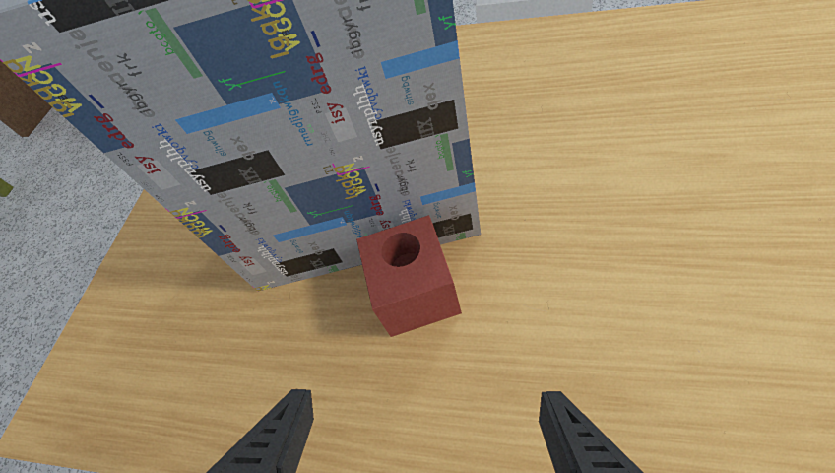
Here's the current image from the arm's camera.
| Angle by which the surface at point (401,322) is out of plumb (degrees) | 0 |
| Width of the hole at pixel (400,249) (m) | 0.029 |
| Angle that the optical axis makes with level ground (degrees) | 55 |
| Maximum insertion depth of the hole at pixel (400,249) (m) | 0.031 |
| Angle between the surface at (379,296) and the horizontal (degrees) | 0 |
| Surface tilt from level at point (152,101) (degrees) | 90 |
